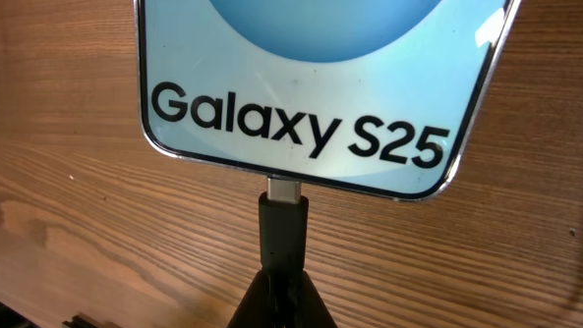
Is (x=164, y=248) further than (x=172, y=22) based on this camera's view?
Yes

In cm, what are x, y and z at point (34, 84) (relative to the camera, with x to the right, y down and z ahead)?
(-33.7, -10.4, 40.7)

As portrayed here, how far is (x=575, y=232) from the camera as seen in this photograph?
0.192 metres

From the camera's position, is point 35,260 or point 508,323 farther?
point 35,260

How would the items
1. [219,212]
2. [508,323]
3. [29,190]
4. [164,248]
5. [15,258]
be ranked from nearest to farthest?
[508,323], [219,212], [164,248], [29,190], [15,258]

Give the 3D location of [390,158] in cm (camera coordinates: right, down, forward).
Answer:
(2.0, -0.1, 6.4)

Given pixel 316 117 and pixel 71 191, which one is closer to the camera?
pixel 316 117

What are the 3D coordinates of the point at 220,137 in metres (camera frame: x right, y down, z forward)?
(-0.015, -0.006, 0.069)

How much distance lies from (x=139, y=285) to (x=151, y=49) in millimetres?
372

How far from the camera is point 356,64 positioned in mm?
60

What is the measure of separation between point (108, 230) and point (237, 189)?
0.652 feet

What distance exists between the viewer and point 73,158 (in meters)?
0.389

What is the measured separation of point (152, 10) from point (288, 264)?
67mm

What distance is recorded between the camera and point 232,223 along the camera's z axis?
0.973 ft

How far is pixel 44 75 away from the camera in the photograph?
1.299ft

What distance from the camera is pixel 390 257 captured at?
0.239 meters

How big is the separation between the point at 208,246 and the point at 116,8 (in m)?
0.267

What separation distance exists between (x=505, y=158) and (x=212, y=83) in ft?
0.673

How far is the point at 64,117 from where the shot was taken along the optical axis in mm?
388

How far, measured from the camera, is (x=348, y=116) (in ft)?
0.206

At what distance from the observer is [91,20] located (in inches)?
13.75

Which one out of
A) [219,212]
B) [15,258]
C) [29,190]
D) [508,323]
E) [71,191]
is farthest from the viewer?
[15,258]

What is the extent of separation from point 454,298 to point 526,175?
9.6 cm
